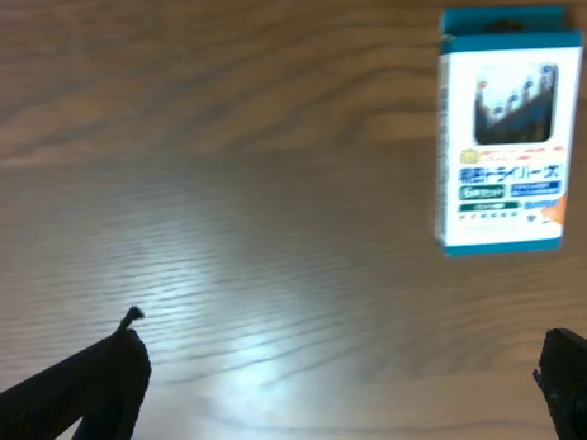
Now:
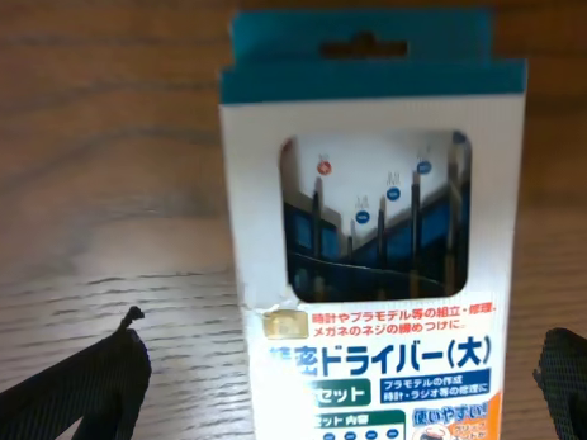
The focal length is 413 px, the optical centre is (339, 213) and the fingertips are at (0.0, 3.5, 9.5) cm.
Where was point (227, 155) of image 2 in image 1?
[444, 77]
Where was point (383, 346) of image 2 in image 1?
[513, 167]
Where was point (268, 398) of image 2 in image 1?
[458, 195]
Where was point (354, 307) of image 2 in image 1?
[501, 147]
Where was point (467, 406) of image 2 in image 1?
[549, 200]
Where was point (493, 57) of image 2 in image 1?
[563, 30]
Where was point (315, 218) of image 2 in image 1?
[478, 109]
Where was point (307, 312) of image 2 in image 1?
[480, 150]
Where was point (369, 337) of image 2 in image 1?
[507, 162]
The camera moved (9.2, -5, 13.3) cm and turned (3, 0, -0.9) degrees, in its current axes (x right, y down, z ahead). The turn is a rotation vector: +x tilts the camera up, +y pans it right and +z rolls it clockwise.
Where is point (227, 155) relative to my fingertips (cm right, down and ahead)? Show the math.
Match in image 1: (444, 77)
Lens distortion: small
Corrected for the turn = (444, 77) rotated by (-3, 0, 0.9) degrees = (444, 102)
Disparity in x = 444 - 227 = 217 px
Pixels from centre = 444 - 339 = 105 px
Depth = (focal length * move right - pixels from centre * move ahead) / disparity = (413 * 9.2 - 105 * 13.3) / 217 = (3799.6 - 1396.5) / 217 = 2403.1 / 217 = 11.1 cm
Right of the camera = (x - centre x) * depth / focal length = (227 - 339) * 11.1 / 413 = -3.0 cm
Down from the camera = (y - centre y) * depth / focal length = (155 - 213) * 11.1 / 413 = -1.6 cm
Offset = (right, down, depth) - fingertips = (-3.0, -1.6, 11.1) - (0.0, 3.5, 9.5) = (-3.0, -5.1, 1.6) cm
Is that point where the fingertips would close? no
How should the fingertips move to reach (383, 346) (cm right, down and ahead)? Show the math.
Match in image 1: (513, 167)
Lens distortion: small
Corrected for the turn = (513, 167) rotated by (-3, 0, 0.9) degrees = (513, 192)
Disparity in y = 192 - 346 = -154 px
Pixels from centre = 192 - 213 = -21 px
Depth = (focal length * move down - pixels from centre * move ahead) / disparity = (413 * (-5) - (-21) * 13.3) / (-154) = (-2065 - (-279.3)) / (-154) = -1785.7 / (-154) = 11.6 cm
Right of the camera = (x - centre x) * depth / focal length = (383 - 339) * 11.6 / 413 = 1.2 cm
Down from the camera = (y - centre y) * depth / focal length = (346 - 213) * 11.6 / 413 = 3.7 cm
Offset = (right, down, depth) - fingertips = (1.2, 3.7, 11.6) - (0.0, 3.5, 9.5) = (1.2, 0.2, 2.1) cm
Is that point where the fingertips would close? no
